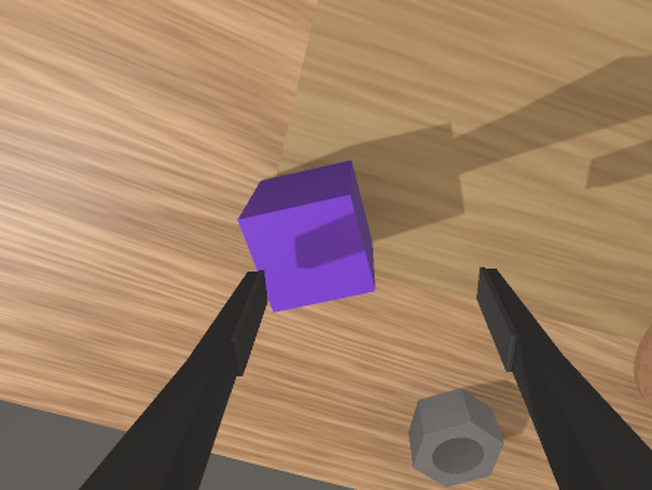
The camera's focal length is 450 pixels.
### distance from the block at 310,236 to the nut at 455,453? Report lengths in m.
0.152 m

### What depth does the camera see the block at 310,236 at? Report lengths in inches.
5.7 in

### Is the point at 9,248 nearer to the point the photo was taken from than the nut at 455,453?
Yes

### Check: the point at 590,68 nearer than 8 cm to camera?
No

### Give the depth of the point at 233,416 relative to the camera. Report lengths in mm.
235 mm

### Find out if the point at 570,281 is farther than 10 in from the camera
No

